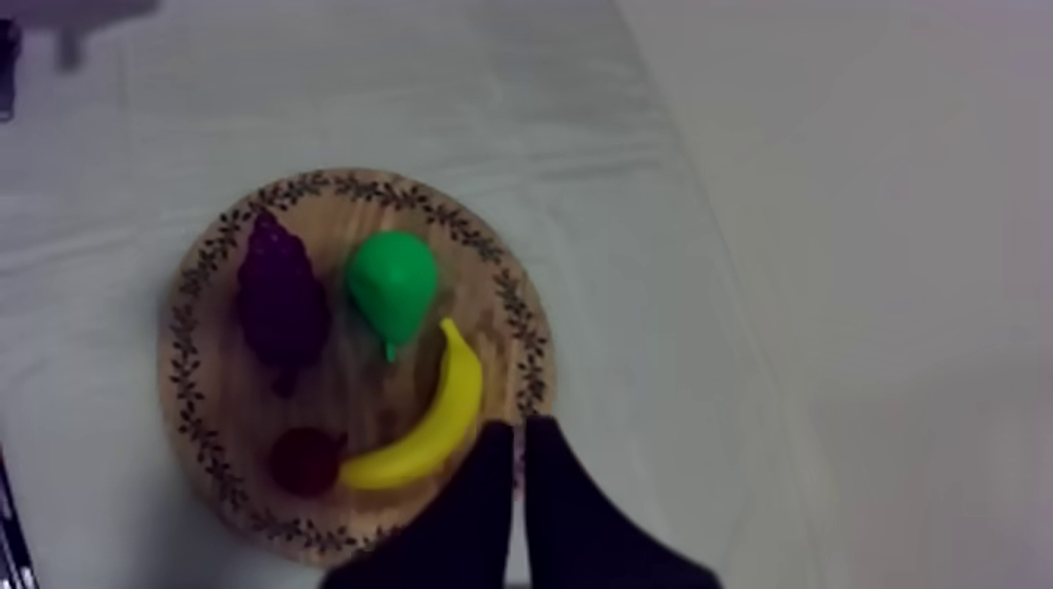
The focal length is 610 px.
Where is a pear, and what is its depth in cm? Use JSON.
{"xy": [392, 273], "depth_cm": 40.6}
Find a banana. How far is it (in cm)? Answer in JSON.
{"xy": [389, 467], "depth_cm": 38.9}
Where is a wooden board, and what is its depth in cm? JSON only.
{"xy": [359, 400], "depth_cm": 42.6}
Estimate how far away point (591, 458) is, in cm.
48.3
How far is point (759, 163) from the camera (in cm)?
60.0
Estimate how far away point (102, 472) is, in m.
0.329
